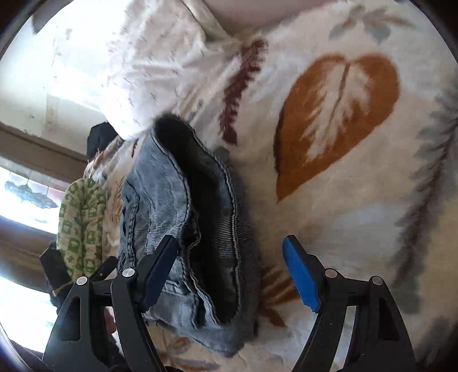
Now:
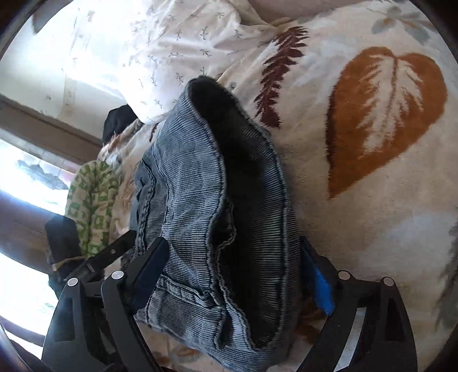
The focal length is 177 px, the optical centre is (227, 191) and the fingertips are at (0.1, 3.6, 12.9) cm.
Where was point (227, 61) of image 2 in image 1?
[196, 78]
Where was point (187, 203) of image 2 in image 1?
[164, 215]
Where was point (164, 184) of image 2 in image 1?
[146, 201]
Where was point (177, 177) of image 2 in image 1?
[154, 195]
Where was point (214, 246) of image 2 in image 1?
[185, 246]
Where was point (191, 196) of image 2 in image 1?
[167, 209]
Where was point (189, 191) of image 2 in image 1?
[165, 205]
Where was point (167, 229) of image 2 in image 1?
[150, 237]
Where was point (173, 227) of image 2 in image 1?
[155, 234]
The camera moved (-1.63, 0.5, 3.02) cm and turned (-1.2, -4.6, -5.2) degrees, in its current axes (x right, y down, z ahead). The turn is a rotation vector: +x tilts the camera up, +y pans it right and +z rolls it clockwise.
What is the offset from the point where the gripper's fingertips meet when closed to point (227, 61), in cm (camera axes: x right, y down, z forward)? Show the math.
In image 1: (196, 78)
Lens distortion: too large to triangulate
Estimated depth ≈ 23.2 cm
Right of the camera ≈ 0.0 cm
Down from the camera ≈ -21.3 cm
From the fingertips = (right, down, depth) - fingertips = (0.0, -21.3, 23.2) - (0.1, 3.6, 12.9) = (-0.1, -24.9, 10.3) cm
Is that point where the fingertips would close? no
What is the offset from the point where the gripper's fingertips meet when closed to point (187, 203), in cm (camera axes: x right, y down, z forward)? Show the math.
In image 1: (164, 215)
Lens distortion: small
Corrected for the turn = (164, 215) rotated by (1.2, 4.6, 5.2) degrees = (178, 206)
Disparity in x = 178 - 187 = -9 px, too small to triangulate
Estimated depth ≈ 11.1 cm
Right of the camera = (x - centre x) · depth / focal length = (187 - 227) · 11.1 / 177 = -2.5 cm
Down from the camera = (y - centre y) · depth / focal length = (203 - 191) · 11.1 / 177 = 0.8 cm
From the fingertips = (right, down, depth) - fingertips = (-2.5, 0.8, 11.1) - (0.1, 3.6, 12.9) = (-2.6, -2.8, -1.8) cm
Is that point where the fingertips would close? no
